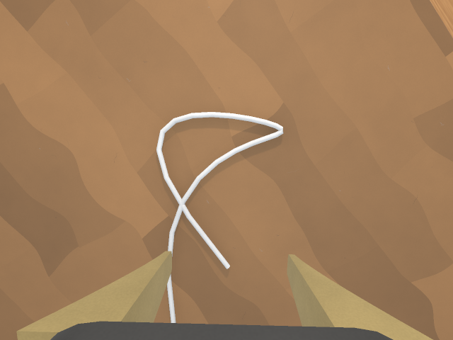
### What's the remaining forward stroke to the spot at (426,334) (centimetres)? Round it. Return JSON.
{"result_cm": 5}

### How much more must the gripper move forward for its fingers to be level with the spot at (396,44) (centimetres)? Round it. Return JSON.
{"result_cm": 6}

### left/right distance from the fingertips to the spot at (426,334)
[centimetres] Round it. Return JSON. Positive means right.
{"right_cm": 17}

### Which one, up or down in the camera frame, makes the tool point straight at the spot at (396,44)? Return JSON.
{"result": "up"}

